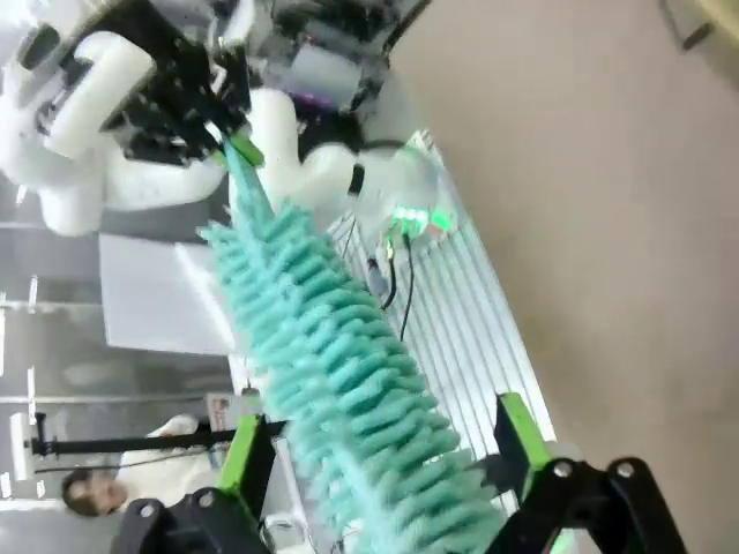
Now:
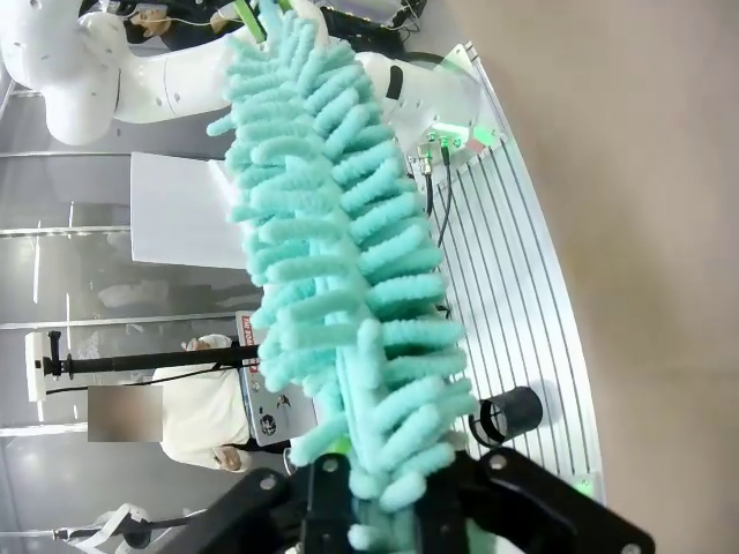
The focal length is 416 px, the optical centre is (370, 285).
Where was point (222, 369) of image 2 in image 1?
[195, 454]
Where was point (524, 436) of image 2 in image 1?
[498, 500]
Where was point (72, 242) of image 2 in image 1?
[37, 318]
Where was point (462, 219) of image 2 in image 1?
[425, 299]
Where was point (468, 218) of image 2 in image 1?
[430, 298]
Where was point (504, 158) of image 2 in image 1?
[461, 241]
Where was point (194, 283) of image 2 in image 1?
[159, 364]
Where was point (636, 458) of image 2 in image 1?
hidden
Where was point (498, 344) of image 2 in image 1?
[467, 414]
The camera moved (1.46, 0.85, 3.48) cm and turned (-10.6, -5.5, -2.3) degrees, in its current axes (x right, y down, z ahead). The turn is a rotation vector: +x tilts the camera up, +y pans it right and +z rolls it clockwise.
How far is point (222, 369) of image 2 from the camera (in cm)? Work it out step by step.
In image 1: (195, 454)
Lens distortion: too large to triangulate
Depth by eye ≈ 173.8 cm
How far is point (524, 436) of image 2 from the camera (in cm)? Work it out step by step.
In image 1: (498, 500)
Lens distortion: too large to triangulate
Depth by eye ≈ 65.6 cm
